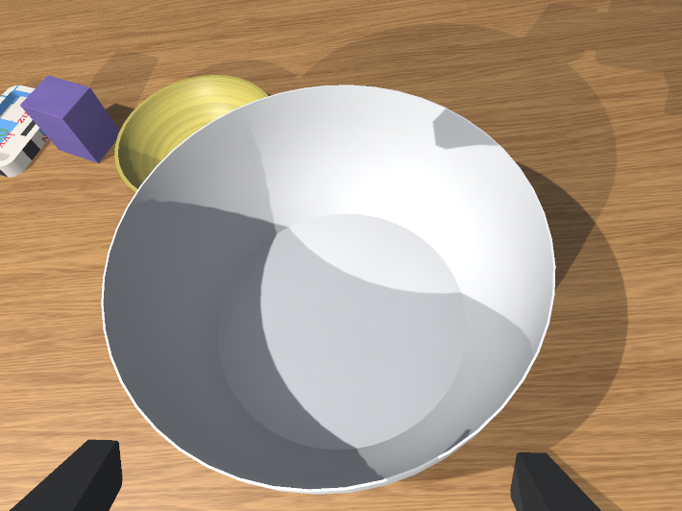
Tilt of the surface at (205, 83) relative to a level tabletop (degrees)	61
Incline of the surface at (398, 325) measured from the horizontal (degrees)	0
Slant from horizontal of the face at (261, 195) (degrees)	66
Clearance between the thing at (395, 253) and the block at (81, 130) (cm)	15.7
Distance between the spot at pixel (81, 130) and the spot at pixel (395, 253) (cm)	28.9
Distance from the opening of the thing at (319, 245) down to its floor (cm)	10.5
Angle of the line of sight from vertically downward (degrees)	29
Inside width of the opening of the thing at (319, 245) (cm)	24.0
